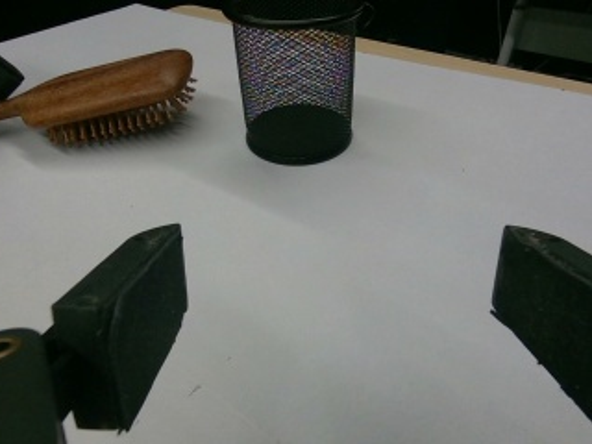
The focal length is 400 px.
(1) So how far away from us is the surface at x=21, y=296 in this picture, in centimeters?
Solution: About 21.2 centimeters.
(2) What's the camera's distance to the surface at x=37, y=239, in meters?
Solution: About 0.244 meters.
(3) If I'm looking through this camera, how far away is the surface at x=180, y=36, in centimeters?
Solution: About 51.0 centimeters.
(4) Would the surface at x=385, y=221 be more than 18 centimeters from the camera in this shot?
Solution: Yes.
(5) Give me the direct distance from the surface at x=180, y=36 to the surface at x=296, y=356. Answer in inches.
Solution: About 18.4 inches.
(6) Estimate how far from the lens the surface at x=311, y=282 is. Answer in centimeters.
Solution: About 21.1 centimeters.
